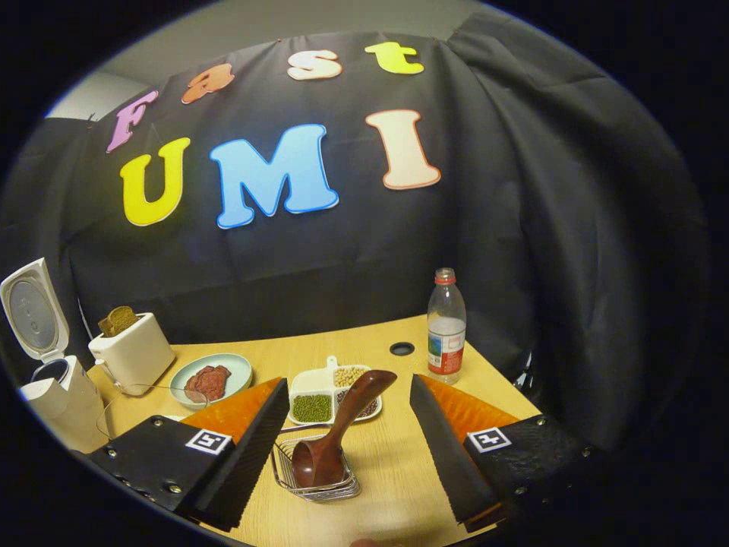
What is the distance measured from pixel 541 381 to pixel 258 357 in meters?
0.815

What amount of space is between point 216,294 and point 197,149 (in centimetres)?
53.6

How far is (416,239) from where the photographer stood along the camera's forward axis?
26.69 inches

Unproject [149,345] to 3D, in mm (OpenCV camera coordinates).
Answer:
(-526, 200, 402)

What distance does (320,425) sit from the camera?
0.304 m

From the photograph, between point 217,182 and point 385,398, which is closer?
point 385,398

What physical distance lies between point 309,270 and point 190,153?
594 millimetres

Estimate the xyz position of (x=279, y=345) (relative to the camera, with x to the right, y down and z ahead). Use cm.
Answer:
(-22.2, 21.4, 58.8)

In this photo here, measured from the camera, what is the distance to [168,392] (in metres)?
0.337

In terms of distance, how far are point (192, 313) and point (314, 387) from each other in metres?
0.525

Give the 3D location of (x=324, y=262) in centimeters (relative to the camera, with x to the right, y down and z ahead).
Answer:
(-10.8, -3.4, 66.2)

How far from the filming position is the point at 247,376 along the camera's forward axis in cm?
41.7

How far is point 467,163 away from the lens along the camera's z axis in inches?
24.41

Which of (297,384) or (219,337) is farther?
(219,337)

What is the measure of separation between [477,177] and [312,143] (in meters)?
0.489

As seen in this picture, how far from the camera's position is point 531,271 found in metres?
0.570

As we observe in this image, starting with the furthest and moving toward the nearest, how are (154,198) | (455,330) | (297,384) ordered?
(154,198) > (297,384) > (455,330)

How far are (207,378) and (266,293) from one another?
0.330 metres

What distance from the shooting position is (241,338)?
671 mm

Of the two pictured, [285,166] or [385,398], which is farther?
[285,166]

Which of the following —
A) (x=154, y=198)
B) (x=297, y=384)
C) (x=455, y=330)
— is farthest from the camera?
(x=154, y=198)

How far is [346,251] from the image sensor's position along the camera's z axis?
0.664m

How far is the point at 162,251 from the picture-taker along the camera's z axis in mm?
578
